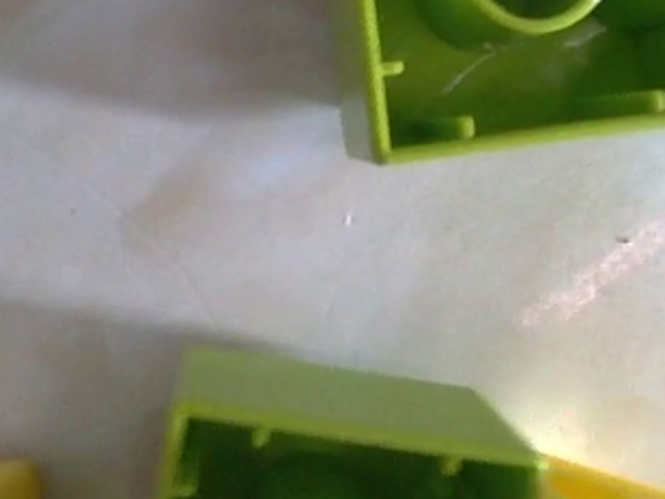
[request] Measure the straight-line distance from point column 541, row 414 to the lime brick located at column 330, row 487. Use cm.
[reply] 2.8 centimetres
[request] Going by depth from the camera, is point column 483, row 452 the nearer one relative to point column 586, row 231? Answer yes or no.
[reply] Yes
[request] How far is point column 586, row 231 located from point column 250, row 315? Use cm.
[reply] 3.8 centimetres
